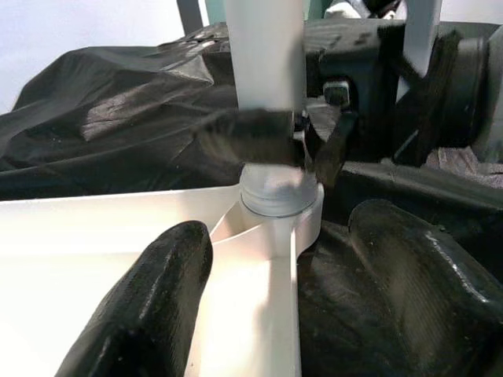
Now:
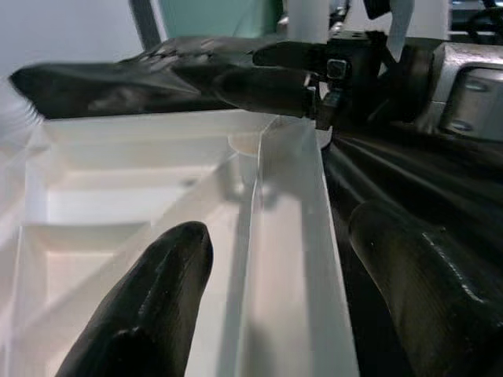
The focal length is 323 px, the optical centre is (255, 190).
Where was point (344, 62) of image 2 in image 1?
moved
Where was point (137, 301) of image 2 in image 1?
on the gripper
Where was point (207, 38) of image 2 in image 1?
hidden
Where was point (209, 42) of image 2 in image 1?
hidden
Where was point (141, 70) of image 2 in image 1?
[177, 54]
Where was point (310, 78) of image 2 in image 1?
moved
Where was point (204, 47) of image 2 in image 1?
hidden
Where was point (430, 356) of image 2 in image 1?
on the gripper
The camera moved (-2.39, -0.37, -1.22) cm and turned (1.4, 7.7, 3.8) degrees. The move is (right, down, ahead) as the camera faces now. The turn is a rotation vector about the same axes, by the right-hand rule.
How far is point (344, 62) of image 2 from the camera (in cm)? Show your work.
Same point in image 1: it moved, so can't triangulate
Depth ≈ 19.8 cm
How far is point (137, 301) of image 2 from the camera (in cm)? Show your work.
Same point in image 1: it moves with the camera, so can't triangulate
Depth ≈ 6.2 cm
